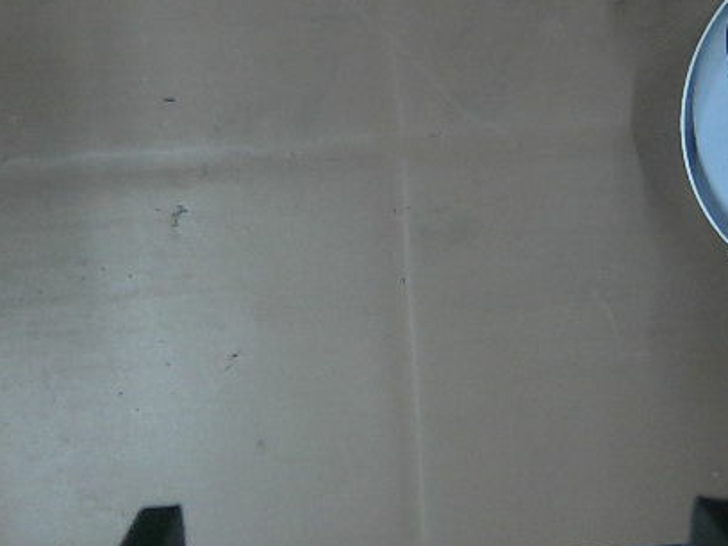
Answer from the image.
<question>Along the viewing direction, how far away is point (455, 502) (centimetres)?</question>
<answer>47.4 cm.</answer>
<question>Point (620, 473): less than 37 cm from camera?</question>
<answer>no</answer>
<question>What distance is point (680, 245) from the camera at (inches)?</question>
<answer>I'd estimate 17.5 in.</answer>
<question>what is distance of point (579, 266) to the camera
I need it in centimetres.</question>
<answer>Somewhere near 44.8 cm.</answer>
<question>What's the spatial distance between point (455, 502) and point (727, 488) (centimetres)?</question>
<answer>About 15.2 cm, straight-line.</answer>
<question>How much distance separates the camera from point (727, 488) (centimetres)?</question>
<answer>Its depth is about 47.1 cm.</answer>
